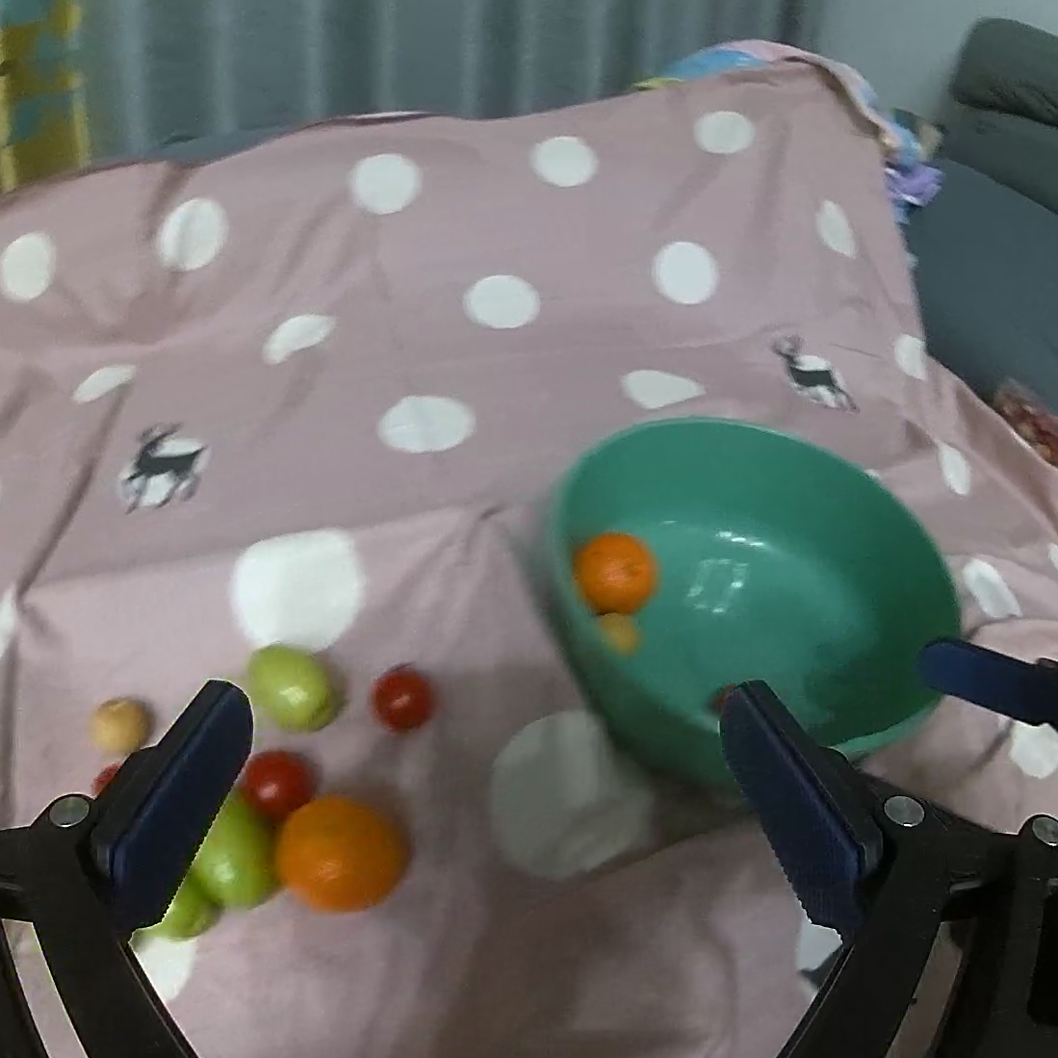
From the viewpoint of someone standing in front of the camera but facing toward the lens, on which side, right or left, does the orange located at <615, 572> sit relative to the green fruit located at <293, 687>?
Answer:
left
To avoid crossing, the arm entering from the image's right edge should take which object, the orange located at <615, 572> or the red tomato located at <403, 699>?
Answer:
the orange
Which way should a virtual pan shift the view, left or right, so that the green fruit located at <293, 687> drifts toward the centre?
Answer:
left
